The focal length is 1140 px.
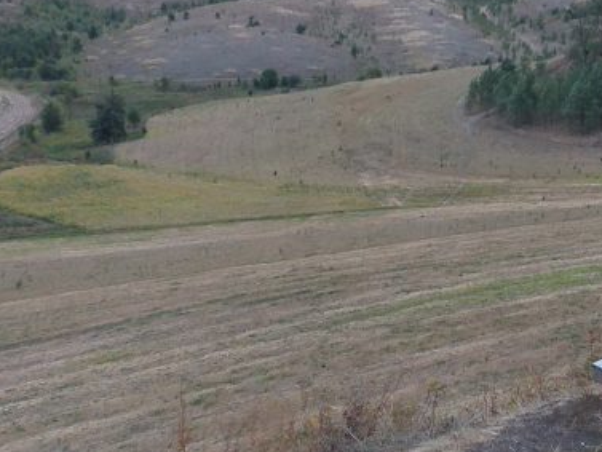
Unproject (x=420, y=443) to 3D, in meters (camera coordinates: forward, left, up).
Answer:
(6.07, -0.64, -1.16)

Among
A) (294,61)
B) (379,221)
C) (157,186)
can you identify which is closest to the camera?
(379,221)

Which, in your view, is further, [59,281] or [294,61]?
[294,61]

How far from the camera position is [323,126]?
41.9 meters

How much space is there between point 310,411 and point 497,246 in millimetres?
10329

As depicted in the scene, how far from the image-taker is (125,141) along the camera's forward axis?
43.7 metres

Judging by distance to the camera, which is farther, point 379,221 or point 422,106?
point 422,106

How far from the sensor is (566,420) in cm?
610

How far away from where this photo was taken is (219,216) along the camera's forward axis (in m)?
28.6

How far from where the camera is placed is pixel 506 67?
142ft

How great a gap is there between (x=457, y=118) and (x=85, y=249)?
796 inches

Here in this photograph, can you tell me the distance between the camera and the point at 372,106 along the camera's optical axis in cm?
4501

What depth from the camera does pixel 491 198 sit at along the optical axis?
93.1 feet

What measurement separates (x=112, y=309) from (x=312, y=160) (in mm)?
20840

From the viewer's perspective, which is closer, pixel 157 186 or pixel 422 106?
pixel 157 186

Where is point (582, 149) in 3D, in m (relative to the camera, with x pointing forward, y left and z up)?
(35.85, -9.02, 2.47)

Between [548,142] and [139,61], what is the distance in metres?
37.8

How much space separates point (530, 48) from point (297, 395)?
6272 centimetres

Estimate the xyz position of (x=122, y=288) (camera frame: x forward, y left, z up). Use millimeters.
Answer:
(18735, 2835, -995)

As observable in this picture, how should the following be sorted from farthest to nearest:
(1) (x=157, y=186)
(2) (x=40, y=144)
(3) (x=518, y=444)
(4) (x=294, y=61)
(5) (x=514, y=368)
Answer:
(4) (x=294, y=61) > (2) (x=40, y=144) > (1) (x=157, y=186) > (5) (x=514, y=368) > (3) (x=518, y=444)

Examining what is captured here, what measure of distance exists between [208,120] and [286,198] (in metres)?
16.3

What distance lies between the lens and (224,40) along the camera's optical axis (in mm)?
72829

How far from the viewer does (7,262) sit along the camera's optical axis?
2342 centimetres
